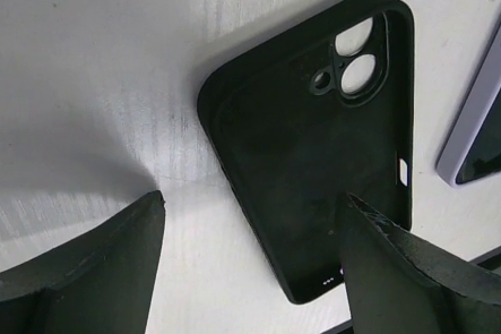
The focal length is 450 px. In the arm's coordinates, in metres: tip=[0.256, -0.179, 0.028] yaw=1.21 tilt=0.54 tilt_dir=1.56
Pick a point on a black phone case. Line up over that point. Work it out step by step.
Black phone case: pixel (297, 143)
Going straight down, the gripper lands at: (236, 184)
Gap right in the image ≈ 0.024 m
Gap up in the image ≈ 0.009 m
Image right, in the arm's axes = (cos(yaw), sin(yaw)) = (cos(1.21), sin(1.21)) = (0.353, 0.936)
Image up, in the arm's axes = (-sin(yaw), cos(yaw)) = (-0.936, 0.353)
Move = gap right × image right + gap up × image up = 0.024 × (0.353, 0.936) + 0.009 × (-0.936, 0.353) = (0.000, 0.026) m
Goal = tip + move = (0.256, -0.179) + (0.000, 0.026) = (0.256, -0.153) m
Length of the move = √(0.000² + 0.026²) = 0.026 m
Already lined up (within 0.02 m)? 0.026 ≥ 0.02, so no
